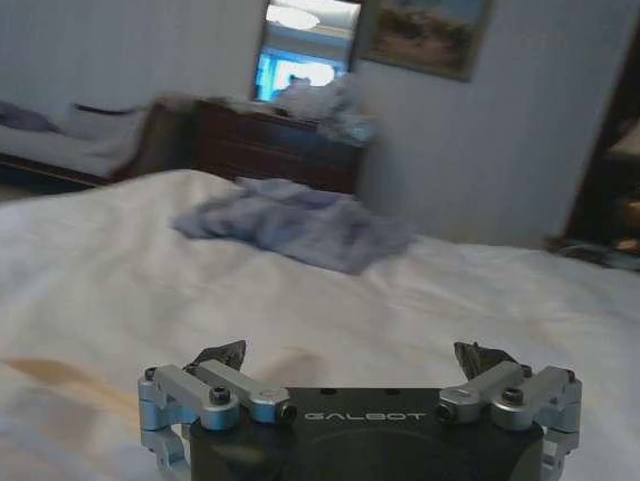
Input: Does point (564,79) lie beyond 2.1 m of the camera? Yes or no?
Output: yes
Input: which one is more distant point (265,238) or point (104,160)
Output: point (104,160)
Input: When you look at this picture and think about how far things are from the camera, which would you say is nearer, point (136,294) or point (582,198)?
Output: point (136,294)
